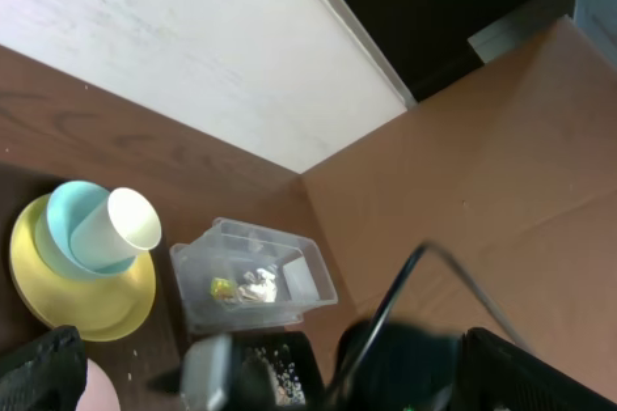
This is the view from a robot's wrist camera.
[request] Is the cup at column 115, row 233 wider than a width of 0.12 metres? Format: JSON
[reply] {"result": false}
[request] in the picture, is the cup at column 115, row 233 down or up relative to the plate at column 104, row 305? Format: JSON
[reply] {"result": "up"}
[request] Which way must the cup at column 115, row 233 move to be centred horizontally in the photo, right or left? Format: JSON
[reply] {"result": "right"}
